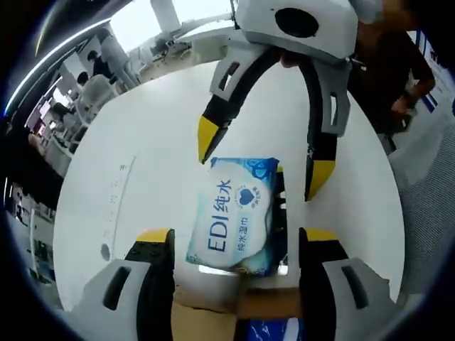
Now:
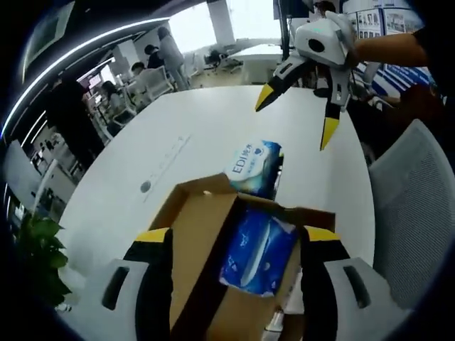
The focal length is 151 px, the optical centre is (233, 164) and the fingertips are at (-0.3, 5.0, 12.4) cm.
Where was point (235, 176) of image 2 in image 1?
[217, 258]
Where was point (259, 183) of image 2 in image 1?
[264, 260]
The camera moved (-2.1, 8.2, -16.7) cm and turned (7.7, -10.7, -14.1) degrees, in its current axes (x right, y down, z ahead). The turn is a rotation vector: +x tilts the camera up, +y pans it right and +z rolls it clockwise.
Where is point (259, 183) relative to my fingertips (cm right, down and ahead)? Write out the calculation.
Same point in image 1: (264, 260)
Lens distortion: too large to triangulate
Depth ≈ 27.1 cm
Right of the camera = (x - centre x) · depth / focal length = (259 - 233) · 27.1 / 151 = 4.7 cm
Down from the camera = (y - centre y) · depth / focal length = (183 - 164) · 27.1 / 151 = 3.4 cm
Offset = (right, down, depth) - fingertips = (4.7, 3.4, 27.1) - (-0.3, 5.0, 12.4) = (5.0, -1.6, 14.7) cm
If I closed now, would that point be between the fingertips? no
